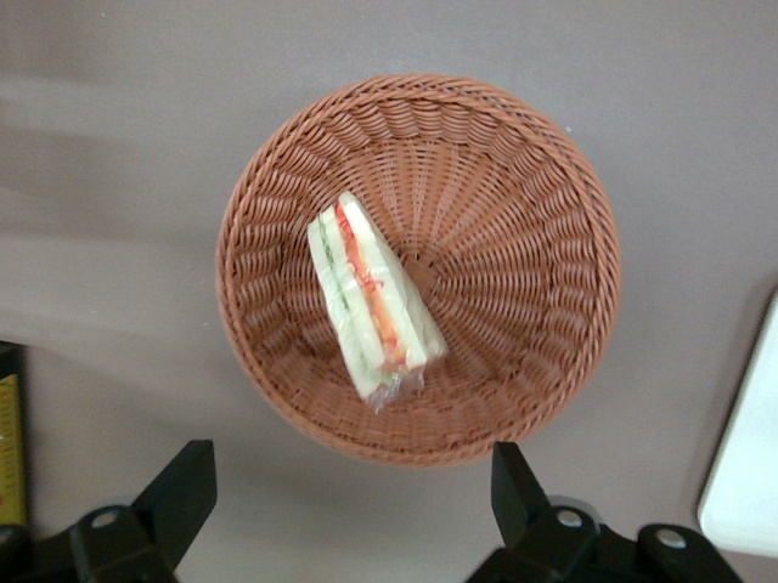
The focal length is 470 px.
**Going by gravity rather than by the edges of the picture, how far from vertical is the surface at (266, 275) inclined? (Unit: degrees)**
About 30°.

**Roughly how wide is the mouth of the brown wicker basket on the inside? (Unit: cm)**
About 27.3 cm.

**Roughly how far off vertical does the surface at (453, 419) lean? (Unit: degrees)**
About 34°.

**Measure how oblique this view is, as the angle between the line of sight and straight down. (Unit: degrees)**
About 15°.

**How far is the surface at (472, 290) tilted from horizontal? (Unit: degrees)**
About 1°.

